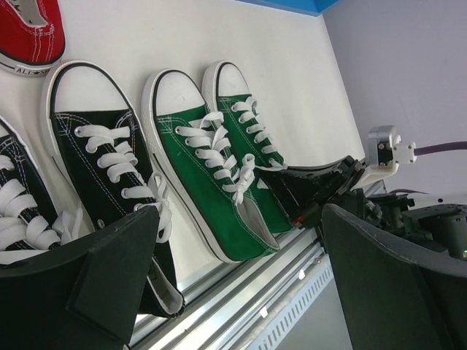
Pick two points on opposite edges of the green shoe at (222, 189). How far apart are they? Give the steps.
Real size: about 24.7 cm
Edges: (152, 76), (263, 255)
Size in the image = sqrt((263 - 152)^2 + (255 - 76)^2) = 211 px
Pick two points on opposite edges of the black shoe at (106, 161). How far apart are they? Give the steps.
Real size: about 24.1 cm
Edges: (58, 65), (181, 311)
Size in the image = sqrt((181 - 58)^2 + (311 - 65)^2) = 275 px
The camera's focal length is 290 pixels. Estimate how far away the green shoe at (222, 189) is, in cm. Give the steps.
Distance = focal length * real size / size in the image = 290 * 24.7 / 211 = 33.9 cm
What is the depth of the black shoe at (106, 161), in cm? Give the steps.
Distance = focal length * real size / size in the image = 290 * 24.1 / 275 = 25.4 cm
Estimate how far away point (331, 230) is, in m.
0.13
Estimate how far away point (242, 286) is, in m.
0.40
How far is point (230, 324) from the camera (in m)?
0.37
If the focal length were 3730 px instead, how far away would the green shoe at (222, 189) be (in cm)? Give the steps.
Distance = focal length * real size / size in the image = 3730 * 24.7 / 211 = 436.6 cm
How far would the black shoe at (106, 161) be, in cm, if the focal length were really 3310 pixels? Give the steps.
Distance = focal length * real size / size in the image = 3310 * 24.1 / 275 = 290.1 cm
